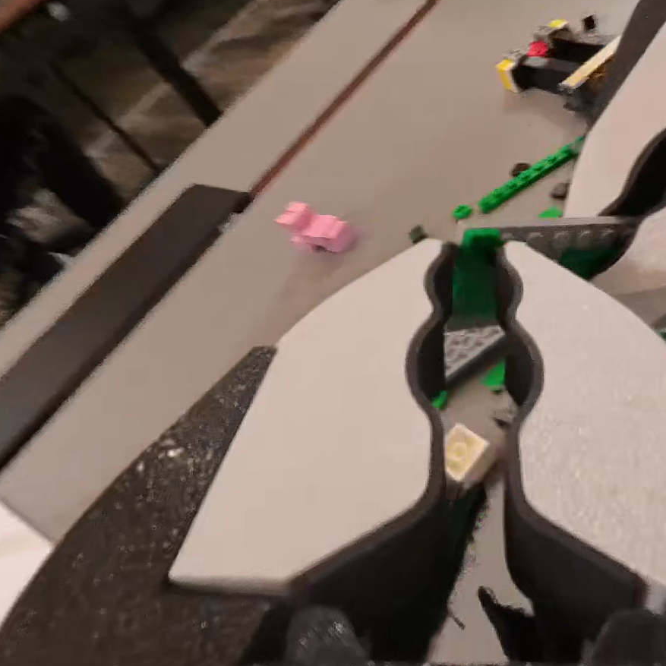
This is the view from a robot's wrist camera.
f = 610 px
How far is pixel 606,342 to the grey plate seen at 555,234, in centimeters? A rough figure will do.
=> about 6 cm
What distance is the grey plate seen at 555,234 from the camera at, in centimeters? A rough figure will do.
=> about 14 cm
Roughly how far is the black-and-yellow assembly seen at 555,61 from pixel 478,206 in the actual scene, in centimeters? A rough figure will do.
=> about 10 cm
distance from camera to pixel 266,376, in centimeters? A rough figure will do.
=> about 9 cm
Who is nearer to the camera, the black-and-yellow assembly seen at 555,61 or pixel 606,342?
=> pixel 606,342
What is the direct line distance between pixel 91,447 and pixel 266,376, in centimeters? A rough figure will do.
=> about 31 cm
